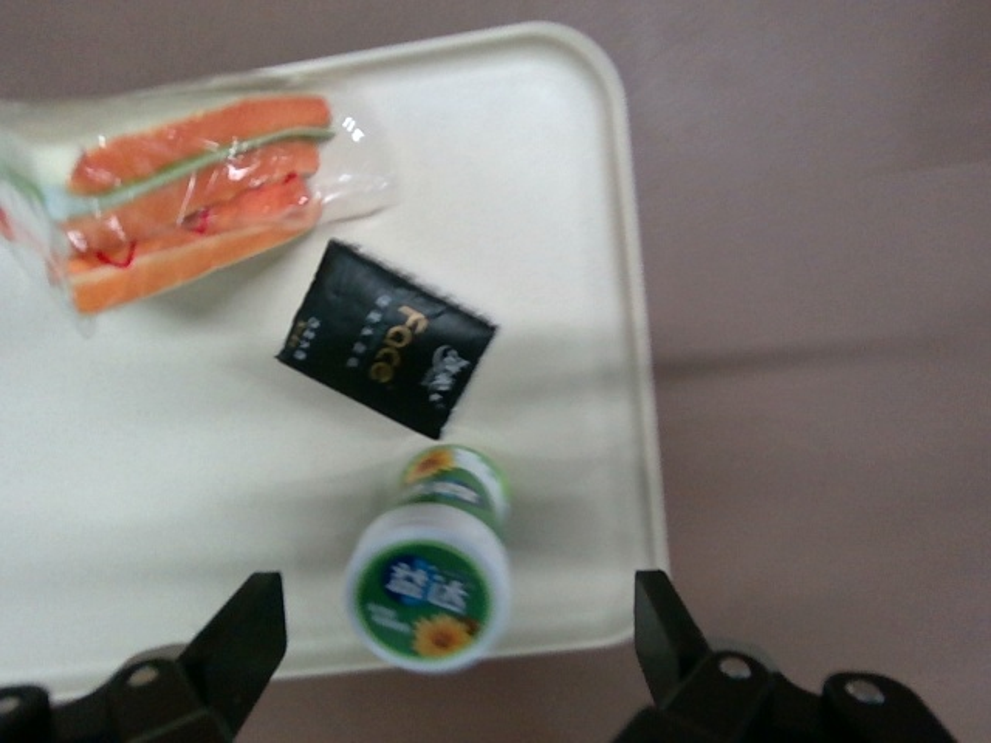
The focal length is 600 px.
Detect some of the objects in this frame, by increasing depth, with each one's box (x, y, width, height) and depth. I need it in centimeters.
wrapped orange sandwich: [0, 85, 361, 229]; 16.1 cm
white green plastic bottle: [345, 444, 166, 229]; 19.3 cm
black sachet packet: [277, 240, 219, 200]; 23.0 cm
white plastic tray: [0, 25, 666, 668]; 27.5 cm

